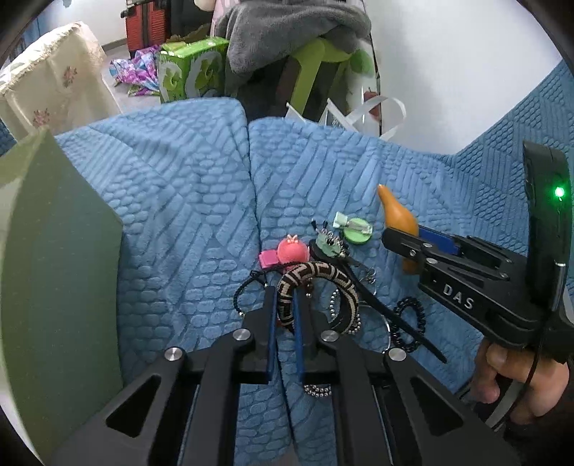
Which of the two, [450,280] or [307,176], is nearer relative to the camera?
[450,280]

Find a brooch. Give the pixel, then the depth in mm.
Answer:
(328, 244), 161 mm

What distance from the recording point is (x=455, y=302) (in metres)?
0.09

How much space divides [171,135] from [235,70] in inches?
14.62

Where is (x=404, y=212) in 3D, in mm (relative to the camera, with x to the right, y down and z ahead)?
(102, -20, 166)

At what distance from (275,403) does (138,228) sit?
0.535 feet

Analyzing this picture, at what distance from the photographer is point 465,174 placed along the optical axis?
27.6cm

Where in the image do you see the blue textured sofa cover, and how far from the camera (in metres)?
(187, 222), 0.154 metres

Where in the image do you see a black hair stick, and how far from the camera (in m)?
(393,318), 0.152 m

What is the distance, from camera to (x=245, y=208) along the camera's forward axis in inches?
6.60

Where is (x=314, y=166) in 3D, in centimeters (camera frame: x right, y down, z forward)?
(2.9, -6.7, 20.3)

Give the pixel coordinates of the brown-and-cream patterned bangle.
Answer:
(323, 272)

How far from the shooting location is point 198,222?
0.510 ft

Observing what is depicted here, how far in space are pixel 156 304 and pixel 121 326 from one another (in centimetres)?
3.5

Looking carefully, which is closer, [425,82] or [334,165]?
[334,165]

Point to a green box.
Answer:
(54,251)

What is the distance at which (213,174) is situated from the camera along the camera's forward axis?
17.3 cm

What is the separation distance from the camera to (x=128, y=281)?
12.9 centimetres

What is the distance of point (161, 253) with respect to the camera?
5.57 inches

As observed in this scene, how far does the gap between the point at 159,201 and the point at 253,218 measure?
7.8 centimetres

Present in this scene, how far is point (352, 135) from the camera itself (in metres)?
0.24

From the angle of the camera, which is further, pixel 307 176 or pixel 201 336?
pixel 307 176

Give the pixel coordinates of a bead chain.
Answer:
[318, 391]
